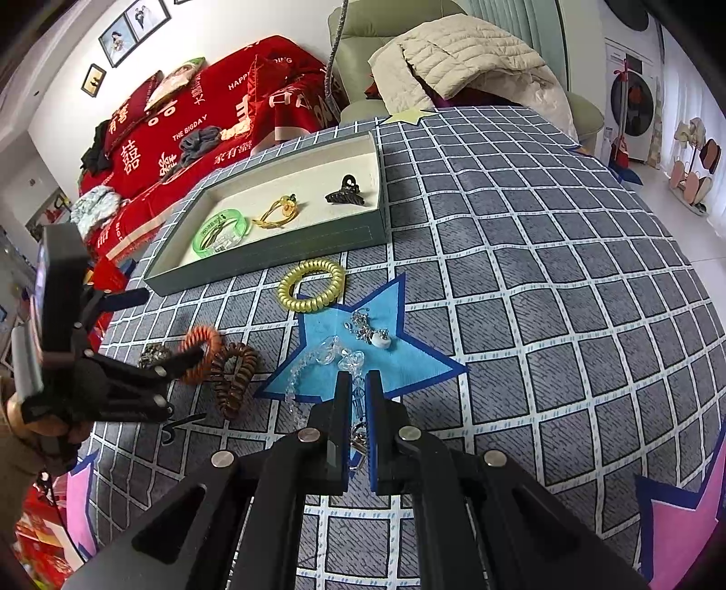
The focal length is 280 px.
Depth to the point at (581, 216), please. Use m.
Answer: ~0.191 m
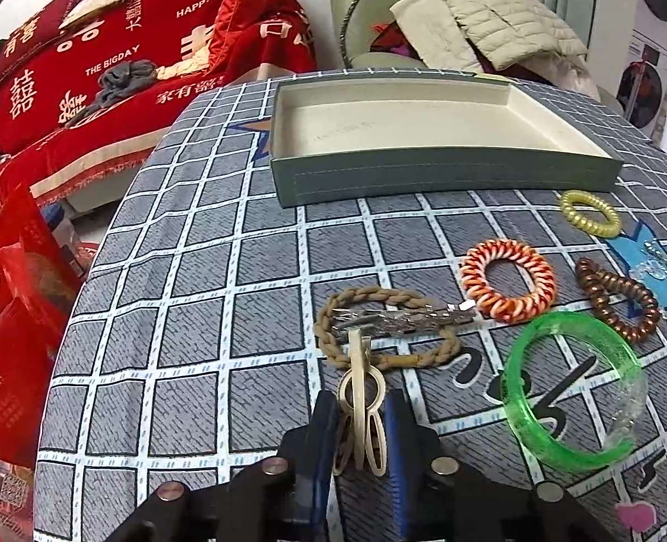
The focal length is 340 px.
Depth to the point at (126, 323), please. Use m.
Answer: ~0.163 m
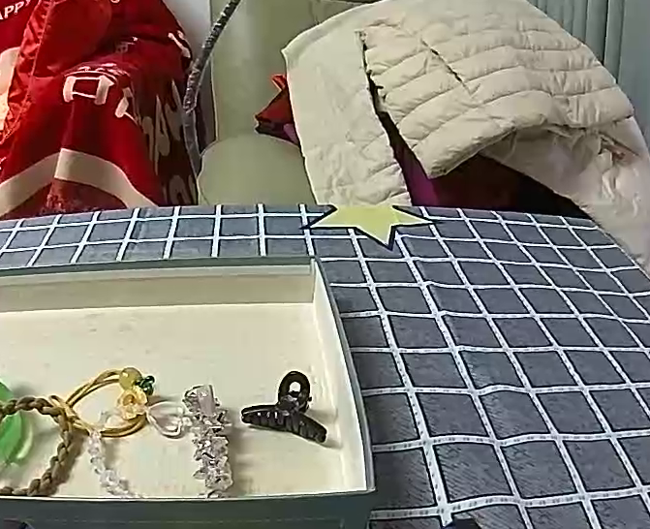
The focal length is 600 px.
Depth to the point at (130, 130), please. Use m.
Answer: ~0.984 m
